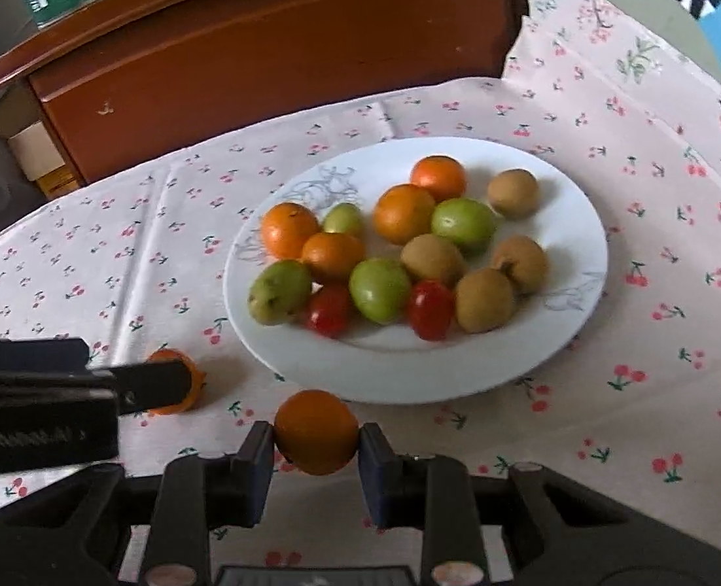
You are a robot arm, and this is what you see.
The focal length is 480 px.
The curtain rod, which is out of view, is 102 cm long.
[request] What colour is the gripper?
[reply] The gripper is black.
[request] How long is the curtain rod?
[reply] The curtain rod is 102 cm long.
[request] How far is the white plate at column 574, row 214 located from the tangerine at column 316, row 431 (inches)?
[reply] Roughly 7.6in.
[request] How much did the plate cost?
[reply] I can't tell the plate's price from the photo.
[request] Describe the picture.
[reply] A black gripper holds a round orange fruit in front of a white plate of assorted orange, green, red and brown fruits on a cherry-patterned tablecloth.
